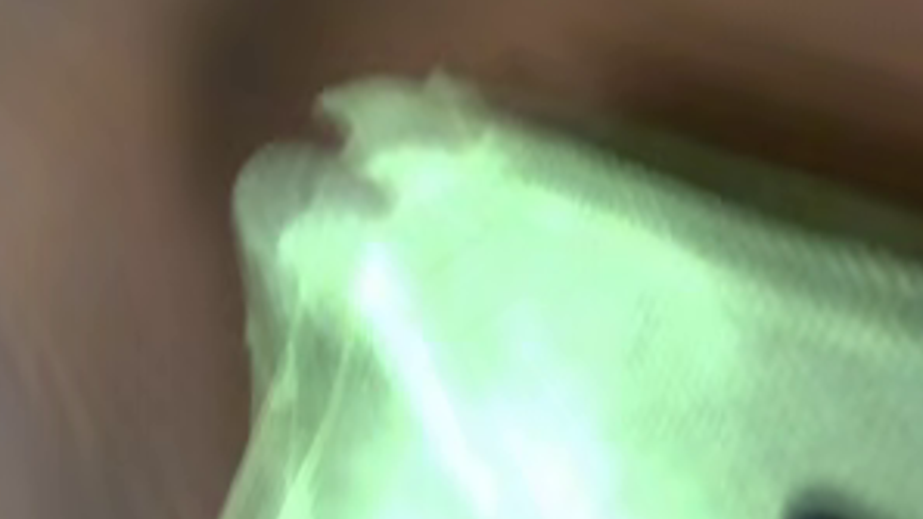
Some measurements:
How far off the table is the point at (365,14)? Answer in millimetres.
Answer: ~0 mm
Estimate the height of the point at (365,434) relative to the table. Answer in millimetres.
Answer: ~36 mm
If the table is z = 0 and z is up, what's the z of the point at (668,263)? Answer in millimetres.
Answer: ~35 mm
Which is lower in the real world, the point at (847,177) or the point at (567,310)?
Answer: the point at (847,177)
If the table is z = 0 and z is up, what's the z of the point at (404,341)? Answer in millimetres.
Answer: ~40 mm
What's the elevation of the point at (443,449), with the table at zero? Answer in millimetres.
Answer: ~34 mm
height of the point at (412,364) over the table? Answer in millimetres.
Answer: ~39 mm
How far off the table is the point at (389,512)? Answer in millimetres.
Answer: ~32 mm
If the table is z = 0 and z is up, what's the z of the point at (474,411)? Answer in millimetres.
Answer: ~35 mm
